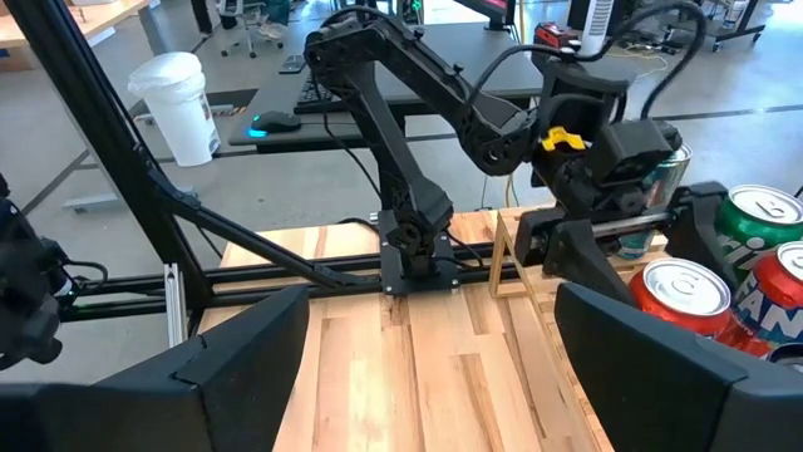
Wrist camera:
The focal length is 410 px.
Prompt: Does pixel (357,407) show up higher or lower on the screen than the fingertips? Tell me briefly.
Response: In the photo, pixel (357,407) appears lower than the fingertips.

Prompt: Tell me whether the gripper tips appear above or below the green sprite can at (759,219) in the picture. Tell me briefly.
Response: The gripper tips appear below the green sprite can at (759,219) in the picture.

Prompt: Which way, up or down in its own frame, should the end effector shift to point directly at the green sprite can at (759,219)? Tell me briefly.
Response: The gripper should go down.

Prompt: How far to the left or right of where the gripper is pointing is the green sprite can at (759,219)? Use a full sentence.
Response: The sideways correction needed to align the end effector with the green sprite can at (759,219) is 0.289 metres right.

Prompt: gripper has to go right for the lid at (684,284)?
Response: Yes

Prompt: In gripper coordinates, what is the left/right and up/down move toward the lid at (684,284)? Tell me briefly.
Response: Shift 0.193 metres right and 0.082 metres down.

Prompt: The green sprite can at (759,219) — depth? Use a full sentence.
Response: In camera coordinates, the green sprite can at (759,219) has a depth of 0.333 metres.

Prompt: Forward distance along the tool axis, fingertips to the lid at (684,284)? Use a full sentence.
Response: Along the tool axis, the lid at (684,284) sits beyond the tool tip by 0.159 metres.

